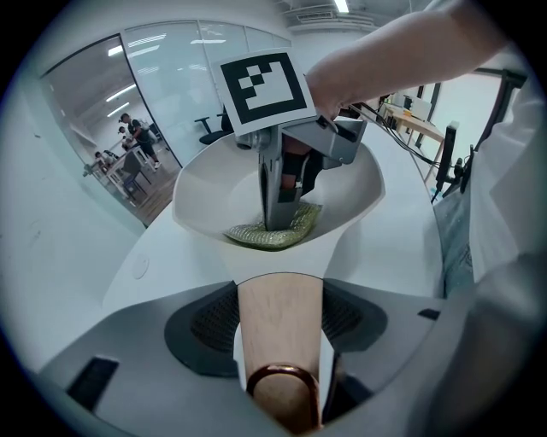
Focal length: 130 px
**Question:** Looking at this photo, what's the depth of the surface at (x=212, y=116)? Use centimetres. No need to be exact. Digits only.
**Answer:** 171

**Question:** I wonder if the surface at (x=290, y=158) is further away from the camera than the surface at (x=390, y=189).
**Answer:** no

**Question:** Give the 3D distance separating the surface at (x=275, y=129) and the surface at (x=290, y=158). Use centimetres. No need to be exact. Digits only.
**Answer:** 3

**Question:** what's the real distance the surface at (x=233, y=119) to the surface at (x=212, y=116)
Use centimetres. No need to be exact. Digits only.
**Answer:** 251

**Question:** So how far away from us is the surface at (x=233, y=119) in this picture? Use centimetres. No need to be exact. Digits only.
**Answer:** 7

